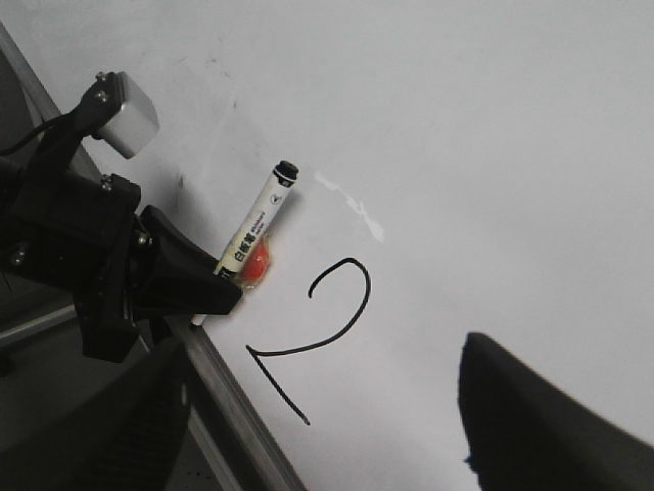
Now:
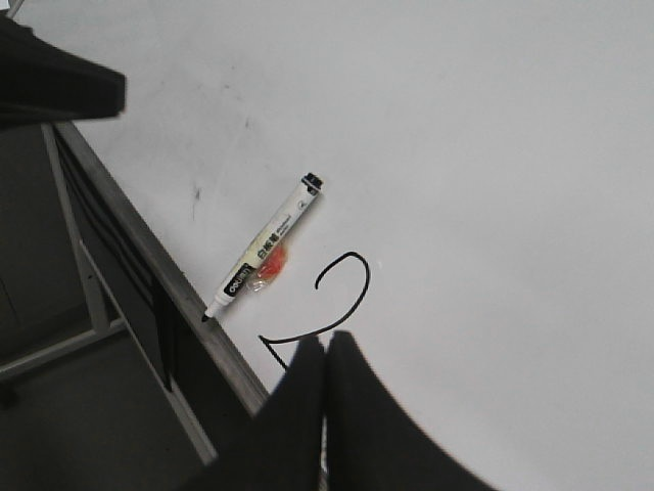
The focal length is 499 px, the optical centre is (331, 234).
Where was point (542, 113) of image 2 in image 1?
[576, 105]
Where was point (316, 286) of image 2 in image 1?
[310, 295]
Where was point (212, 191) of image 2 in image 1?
[196, 180]
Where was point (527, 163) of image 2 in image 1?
[557, 165]
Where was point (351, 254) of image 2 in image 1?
[348, 260]
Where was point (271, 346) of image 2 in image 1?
[259, 358]
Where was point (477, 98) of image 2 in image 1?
[499, 84]
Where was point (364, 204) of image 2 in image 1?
[364, 203]
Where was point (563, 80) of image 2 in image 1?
[604, 66]
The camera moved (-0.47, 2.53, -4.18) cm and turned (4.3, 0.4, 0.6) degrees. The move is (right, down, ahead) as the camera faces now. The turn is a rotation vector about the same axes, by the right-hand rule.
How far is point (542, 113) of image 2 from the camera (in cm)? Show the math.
In image 1: (576, 105)
Lens distortion: small
Without the rotation = (576, 105) rotated by (-4.3, -0.4, -0.6) degrees = (567, 142)
Disparity in y = 142 − 113 = 29 px
Pixels from centre = 142 − 234 = -92 px
Depth = (focal length × move down − pixels from centre × move ahead) / disparity = (499 × 2.53 − (-92) × (-4.18)) / 29 = (1262.47 − 384.56) / 29 = 877.91 / 29 = 30.3 cm
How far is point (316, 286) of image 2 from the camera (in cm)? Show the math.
In image 1: (310, 295)
Lens distortion: small
Without the rotation = (310, 295) rotated by (-4.3, -0.4, -0.6) degrees = (307, 334)
Disparity in y = 334 − 286 = 48 px
Pixels from centre = 334 − 234 = 100 px
Depth = (focal length × move down − pixels from centre × move ahead) / disparity = (499 × 2.53 − 100 × (-4.18)) / 48 = (1262.47 − (-418)) / 48 = 1680.47 / 48 = 35.0 cm
